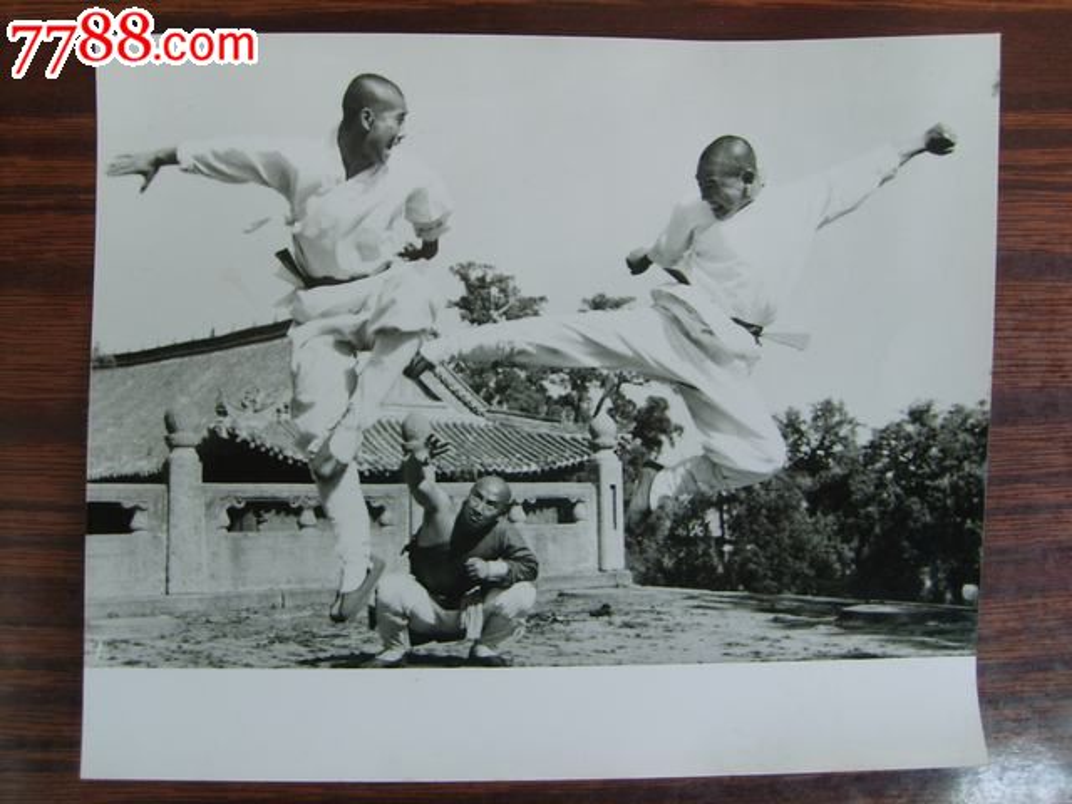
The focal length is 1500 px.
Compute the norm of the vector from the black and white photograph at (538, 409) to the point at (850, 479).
0.095 m.
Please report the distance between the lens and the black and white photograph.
0.443 m.
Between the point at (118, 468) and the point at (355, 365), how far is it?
0.075 m.
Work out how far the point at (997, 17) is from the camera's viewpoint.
0.450 m.
